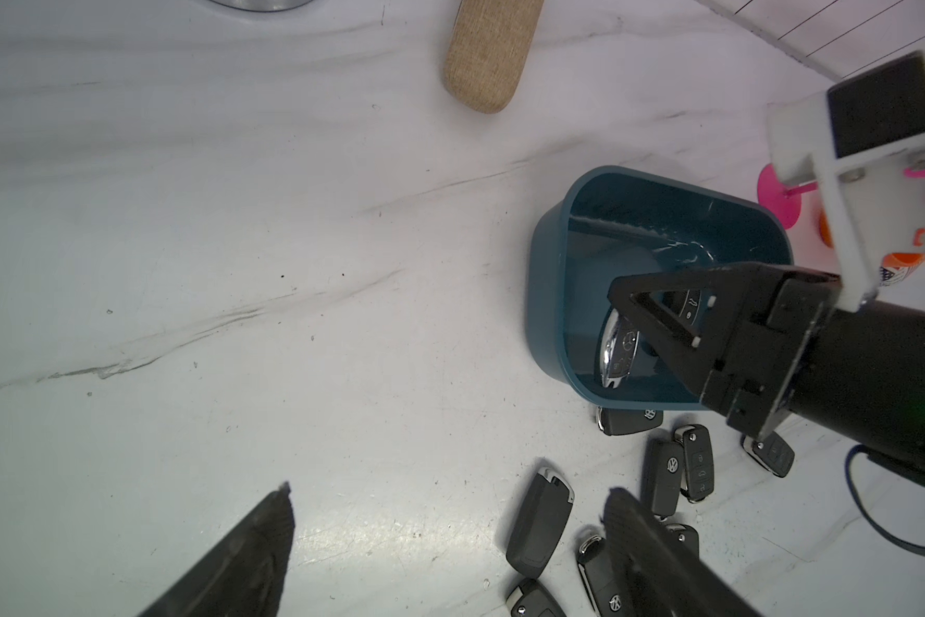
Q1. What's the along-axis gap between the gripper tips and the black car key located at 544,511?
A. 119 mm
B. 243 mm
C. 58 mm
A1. A. 119 mm

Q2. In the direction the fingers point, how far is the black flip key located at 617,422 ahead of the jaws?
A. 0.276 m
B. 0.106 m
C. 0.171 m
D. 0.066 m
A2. C. 0.171 m

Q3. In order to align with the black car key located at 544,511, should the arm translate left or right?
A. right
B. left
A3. A. right

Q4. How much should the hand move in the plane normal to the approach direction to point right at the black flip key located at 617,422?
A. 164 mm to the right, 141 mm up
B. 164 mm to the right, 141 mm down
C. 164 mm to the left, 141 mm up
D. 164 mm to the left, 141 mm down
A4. B. 164 mm to the right, 141 mm down

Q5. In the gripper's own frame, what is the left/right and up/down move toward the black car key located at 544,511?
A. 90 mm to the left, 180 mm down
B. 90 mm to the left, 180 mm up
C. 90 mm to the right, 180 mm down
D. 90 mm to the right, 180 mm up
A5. C. 90 mm to the right, 180 mm down

